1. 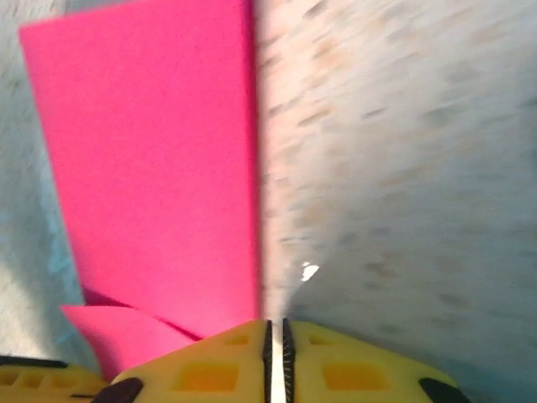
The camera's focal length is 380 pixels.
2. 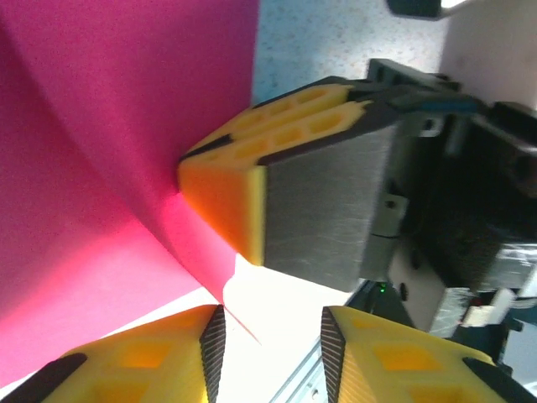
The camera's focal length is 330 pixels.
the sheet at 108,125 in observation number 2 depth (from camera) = 9.5 cm
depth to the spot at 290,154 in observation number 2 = 8.6 cm
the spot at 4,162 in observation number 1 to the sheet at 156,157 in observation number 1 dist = 14.7 cm
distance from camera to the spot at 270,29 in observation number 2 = 13.9 cm
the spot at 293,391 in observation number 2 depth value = 29.1 cm
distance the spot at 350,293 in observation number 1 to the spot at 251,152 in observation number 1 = 4.0 cm
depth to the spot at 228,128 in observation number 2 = 12.2 cm
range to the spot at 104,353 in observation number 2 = 6.5 cm
